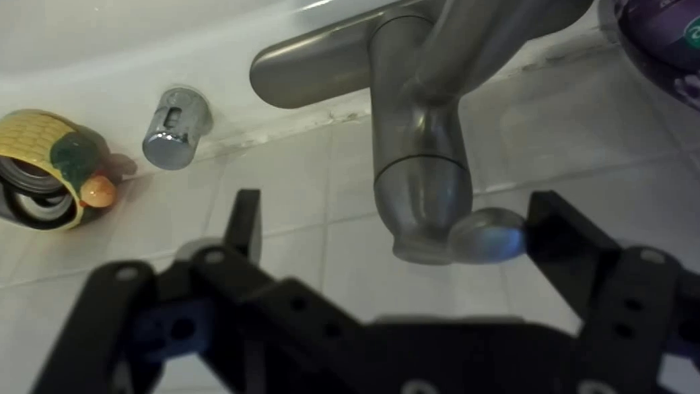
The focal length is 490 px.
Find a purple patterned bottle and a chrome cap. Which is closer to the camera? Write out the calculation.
Purple patterned bottle: at (678, 10), depth ≈ 26.9 cm
Chrome cap: at (176, 127), depth ≈ 38.9 cm
Compare the depths: 26.9 < 38.9
Closer to the camera: purple patterned bottle
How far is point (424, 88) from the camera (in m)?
0.232
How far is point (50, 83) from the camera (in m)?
0.443
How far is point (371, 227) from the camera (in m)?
0.337
